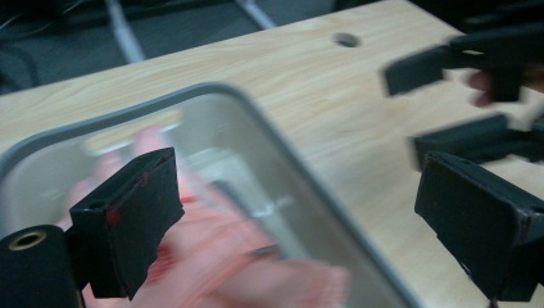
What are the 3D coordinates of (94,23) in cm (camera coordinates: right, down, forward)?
(-94.6, -69.5, 146.9)

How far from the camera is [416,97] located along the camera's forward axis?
0.423 m

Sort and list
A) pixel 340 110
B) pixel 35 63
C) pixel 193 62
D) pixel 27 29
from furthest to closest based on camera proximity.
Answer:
pixel 27 29 → pixel 35 63 → pixel 193 62 → pixel 340 110

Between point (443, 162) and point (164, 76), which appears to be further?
point (164, 76)

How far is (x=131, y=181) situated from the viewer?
0.240 ft

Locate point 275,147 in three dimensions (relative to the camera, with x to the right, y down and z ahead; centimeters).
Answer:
(0.3, -0.6, 23.8)

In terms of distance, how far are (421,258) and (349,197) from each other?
89mm

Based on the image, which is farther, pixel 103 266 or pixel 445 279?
pixel 445 279

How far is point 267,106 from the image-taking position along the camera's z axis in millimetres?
376

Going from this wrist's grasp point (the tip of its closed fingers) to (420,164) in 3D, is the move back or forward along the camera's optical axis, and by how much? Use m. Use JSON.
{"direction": "forward", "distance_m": 0.025}

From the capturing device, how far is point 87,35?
1406mm

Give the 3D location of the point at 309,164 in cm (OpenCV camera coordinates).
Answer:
(4.4, 1.2, 32.5)

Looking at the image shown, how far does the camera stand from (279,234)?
26.8cm

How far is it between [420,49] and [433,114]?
17.7 centimetres

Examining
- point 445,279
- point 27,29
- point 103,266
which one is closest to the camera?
point 103,266

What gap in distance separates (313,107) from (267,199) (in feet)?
0.529

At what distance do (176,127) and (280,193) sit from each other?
11.8 centimetres

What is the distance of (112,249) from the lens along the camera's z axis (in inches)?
2.50

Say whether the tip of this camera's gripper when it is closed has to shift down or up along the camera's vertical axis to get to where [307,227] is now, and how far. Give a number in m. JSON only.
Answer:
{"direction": "down", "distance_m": 0.056}

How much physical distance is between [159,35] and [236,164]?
145.0 cm

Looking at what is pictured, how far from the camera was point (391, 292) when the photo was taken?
0.172m

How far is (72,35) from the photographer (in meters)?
1.393

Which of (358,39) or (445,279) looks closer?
(445,279)

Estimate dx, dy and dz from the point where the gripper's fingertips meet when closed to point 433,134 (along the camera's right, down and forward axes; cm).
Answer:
(6.7, -1.7, 1.8)

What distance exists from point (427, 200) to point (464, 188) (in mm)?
17

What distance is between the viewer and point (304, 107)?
383 millimetres

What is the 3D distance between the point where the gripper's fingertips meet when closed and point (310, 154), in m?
0.223
